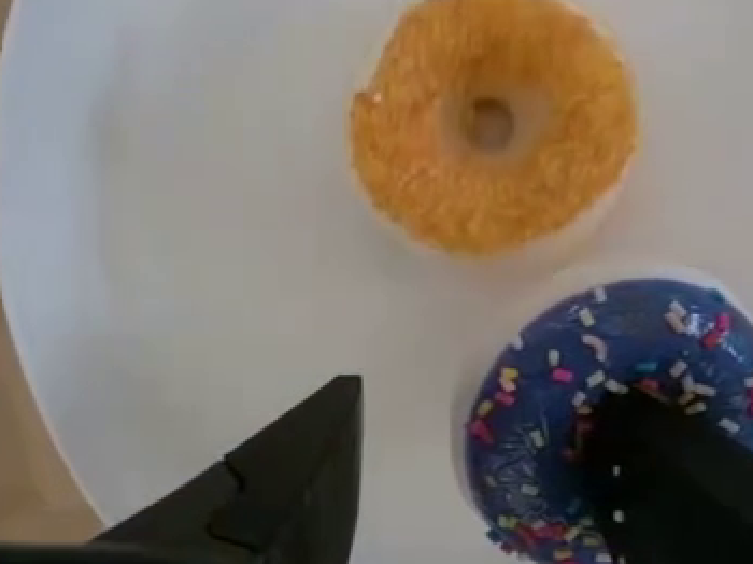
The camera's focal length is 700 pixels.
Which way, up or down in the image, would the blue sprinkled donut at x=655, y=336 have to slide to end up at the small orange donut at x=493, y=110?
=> up
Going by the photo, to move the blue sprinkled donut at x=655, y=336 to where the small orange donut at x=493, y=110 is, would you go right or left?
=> left
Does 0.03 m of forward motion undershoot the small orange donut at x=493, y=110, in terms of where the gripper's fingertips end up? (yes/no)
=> No
